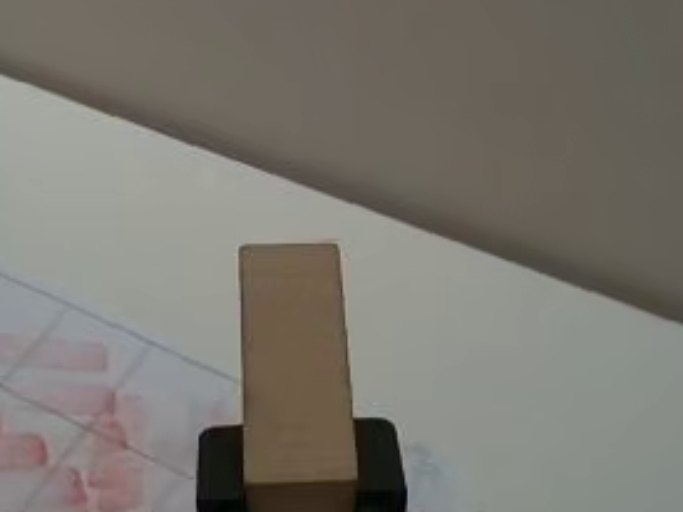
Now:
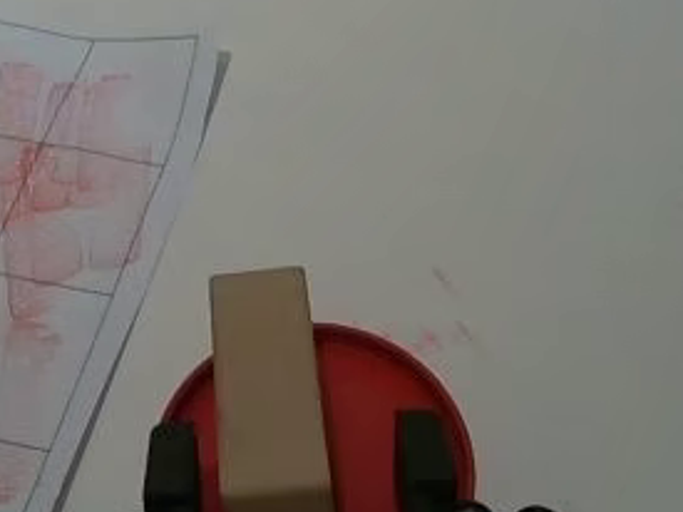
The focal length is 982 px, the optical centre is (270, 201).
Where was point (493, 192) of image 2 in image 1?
out of view
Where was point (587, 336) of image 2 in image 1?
out of view
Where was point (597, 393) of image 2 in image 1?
out of view
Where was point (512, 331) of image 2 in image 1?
out of view
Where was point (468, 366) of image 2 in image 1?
out of view
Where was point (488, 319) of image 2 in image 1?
out of view
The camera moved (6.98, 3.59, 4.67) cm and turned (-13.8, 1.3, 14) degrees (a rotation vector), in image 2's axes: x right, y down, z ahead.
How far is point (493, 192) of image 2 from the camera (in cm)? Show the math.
Match in image 1: out of view, so can't triangulate
Estimated depth ≈ 24.9 cm
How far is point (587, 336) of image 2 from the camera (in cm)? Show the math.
Match in image 1: out of view, so can't triangulate
Estimated depth ≈ 22.4 cm
